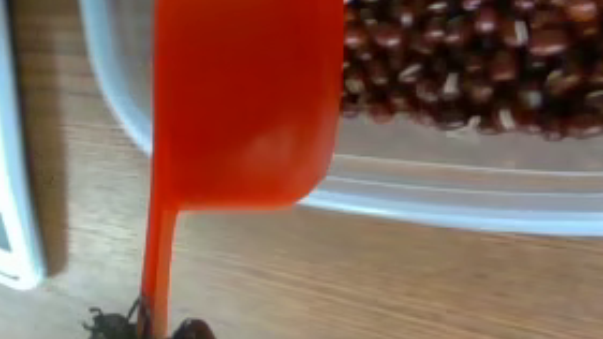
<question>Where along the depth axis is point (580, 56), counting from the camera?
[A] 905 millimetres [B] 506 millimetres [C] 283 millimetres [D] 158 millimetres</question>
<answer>D</answer>
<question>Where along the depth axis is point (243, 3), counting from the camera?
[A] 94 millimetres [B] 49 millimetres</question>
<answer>A</answer>
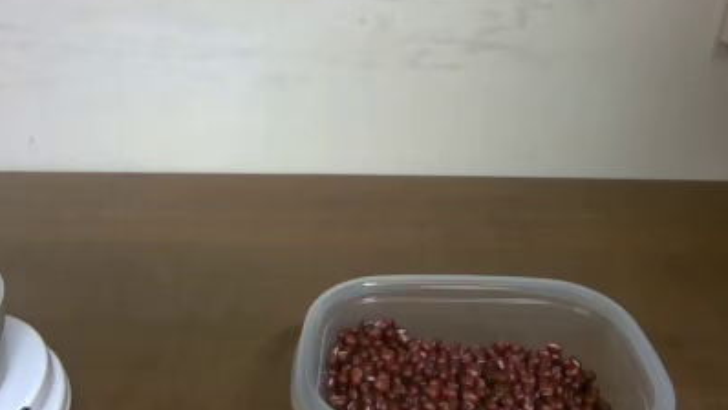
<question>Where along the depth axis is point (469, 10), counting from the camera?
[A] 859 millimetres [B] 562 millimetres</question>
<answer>B</answer>
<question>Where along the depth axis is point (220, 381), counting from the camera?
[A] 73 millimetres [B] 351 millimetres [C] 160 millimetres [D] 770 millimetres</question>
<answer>B</answer>
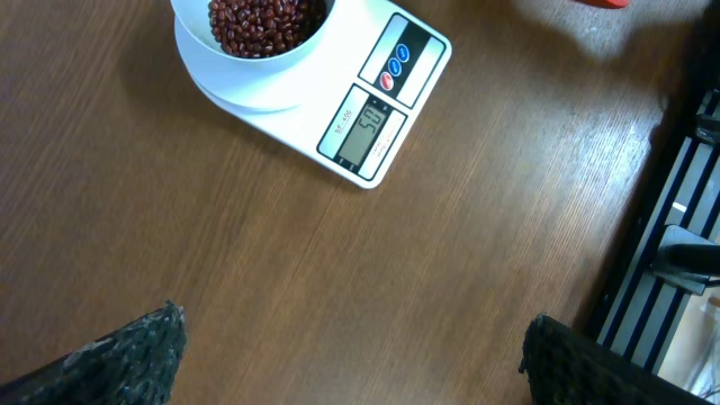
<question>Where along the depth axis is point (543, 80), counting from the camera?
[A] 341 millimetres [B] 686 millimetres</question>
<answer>A</answer>
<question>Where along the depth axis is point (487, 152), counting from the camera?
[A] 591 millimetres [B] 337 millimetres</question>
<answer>B</answer>
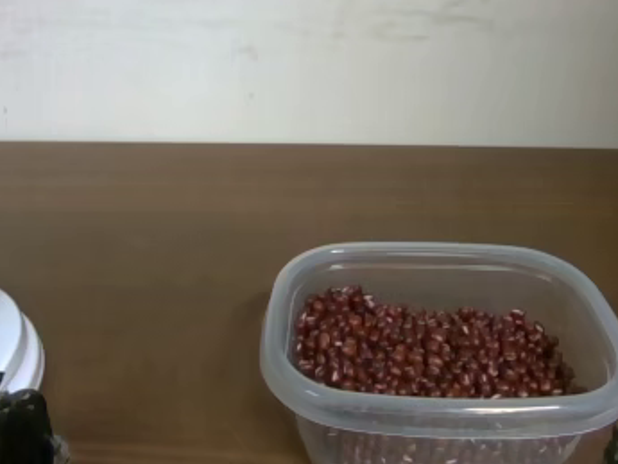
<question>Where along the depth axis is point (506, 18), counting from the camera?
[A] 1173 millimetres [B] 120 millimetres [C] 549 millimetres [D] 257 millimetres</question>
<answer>C</answer>
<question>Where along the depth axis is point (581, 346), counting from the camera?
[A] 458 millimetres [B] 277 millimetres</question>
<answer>B</answer>
